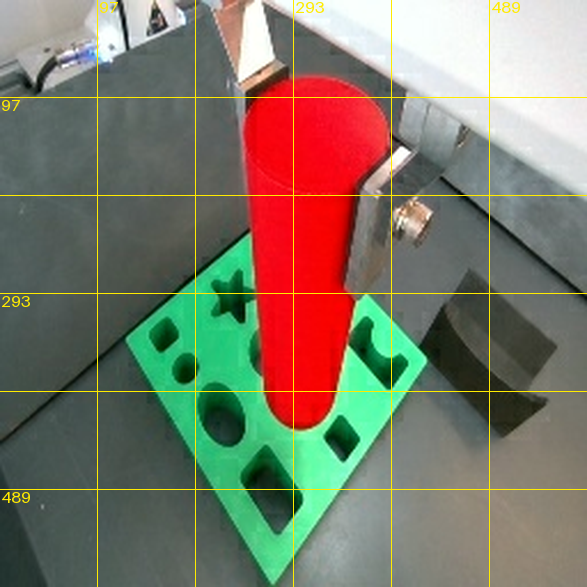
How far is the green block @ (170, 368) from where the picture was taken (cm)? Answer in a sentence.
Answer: The camera depth at the green block @ (170, 368) is 36.2 cm.
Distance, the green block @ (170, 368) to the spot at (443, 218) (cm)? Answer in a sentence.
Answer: The spot at (443, 218) lies at a distance from the green block @ (170, 368) of about 43.6 cm.
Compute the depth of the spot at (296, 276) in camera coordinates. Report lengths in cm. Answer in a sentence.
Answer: The spot at (296, 276) lies at roughly 13.8 cm from the camera.
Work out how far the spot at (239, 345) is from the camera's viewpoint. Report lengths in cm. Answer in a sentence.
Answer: The spot at (239, 345) sits 38.0 cm from the camera.
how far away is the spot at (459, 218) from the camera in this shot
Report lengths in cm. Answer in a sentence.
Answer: From the viewpoint of this photo, the spot at (459, 218) is 56.0 cm away.
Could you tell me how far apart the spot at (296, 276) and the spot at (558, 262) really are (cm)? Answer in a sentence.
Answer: As the crow flies, the spot at (296, 276) to the spot at (558, 262) is 54.5 cm.
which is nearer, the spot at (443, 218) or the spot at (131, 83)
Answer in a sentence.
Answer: The spot at (443, 218) and the spot at (131, 83) differ in depth, and the closer of them is the spot at (131, 83).
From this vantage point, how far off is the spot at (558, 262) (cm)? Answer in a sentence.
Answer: From the viewpoint of this photo, the spot at (558, 262) is 51.7 cm away.
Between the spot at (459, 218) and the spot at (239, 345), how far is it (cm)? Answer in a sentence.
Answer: The real-world distance between the spot at (239, 345) and the spot at (459, 218) is approximately 39.1 cm.
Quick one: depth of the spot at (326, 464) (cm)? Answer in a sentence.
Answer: Looking through the camera, the spot at (326, 464) is about 33.2 cm away.
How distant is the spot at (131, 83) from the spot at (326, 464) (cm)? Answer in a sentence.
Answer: Going straight from the spot at (326, 464) to the spot at (131, 83) covers 37.2 cm.
